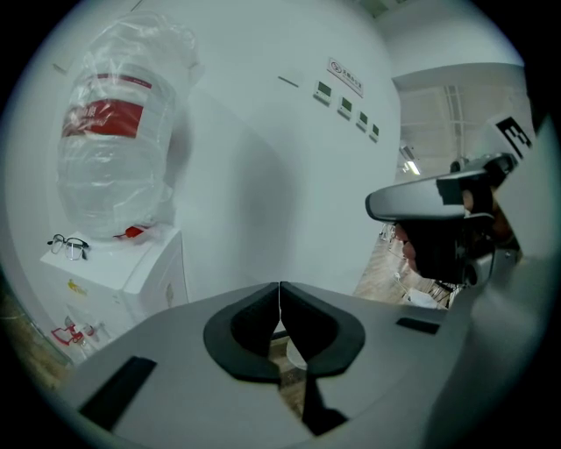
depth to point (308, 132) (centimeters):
41
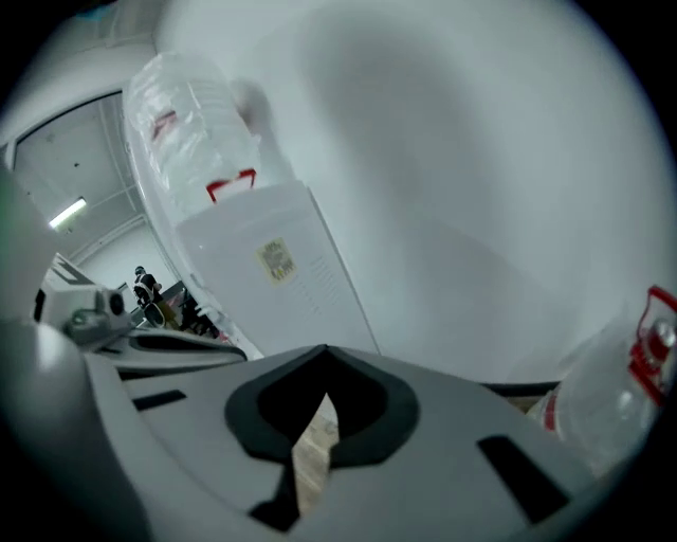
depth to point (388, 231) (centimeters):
29
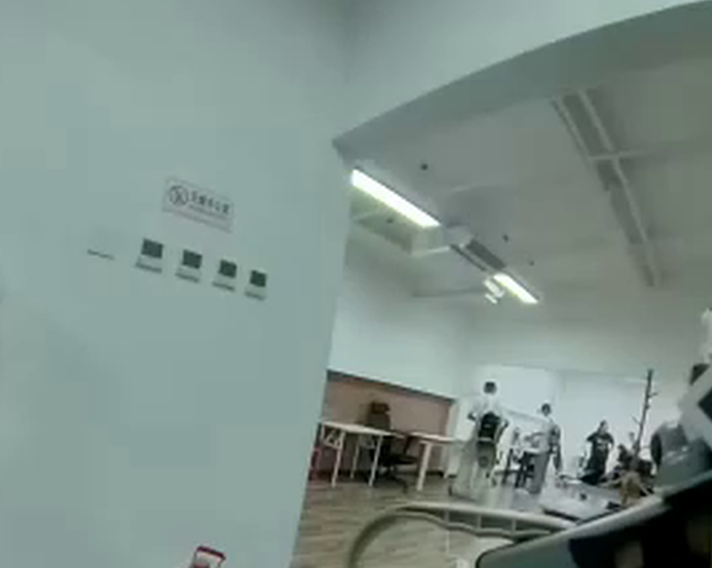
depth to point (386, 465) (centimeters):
521
